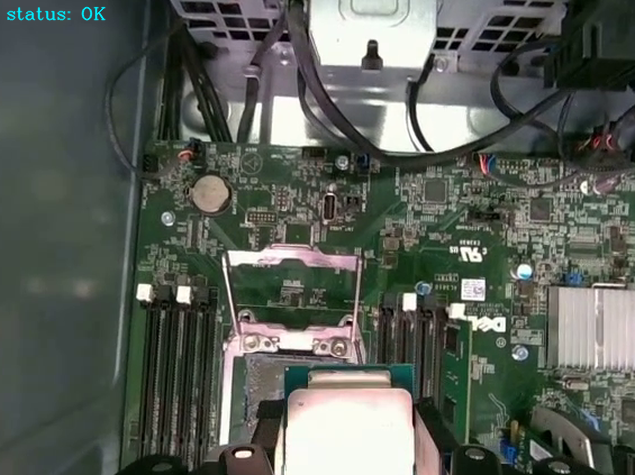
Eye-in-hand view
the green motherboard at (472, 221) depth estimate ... 243 millimetres
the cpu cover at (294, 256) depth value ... 235 millimetres
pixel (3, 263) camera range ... 149 millimetres
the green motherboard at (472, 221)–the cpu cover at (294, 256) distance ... 99 millimetres
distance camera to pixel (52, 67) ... 169 millimetres
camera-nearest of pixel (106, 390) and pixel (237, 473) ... Pixel (237, 473)
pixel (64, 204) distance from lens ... 182 millimetres
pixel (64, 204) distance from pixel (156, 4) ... 139 millimetres
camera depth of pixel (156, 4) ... 252 millimetres
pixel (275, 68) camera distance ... 266 millimetres
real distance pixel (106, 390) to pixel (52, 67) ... 153 millimetres
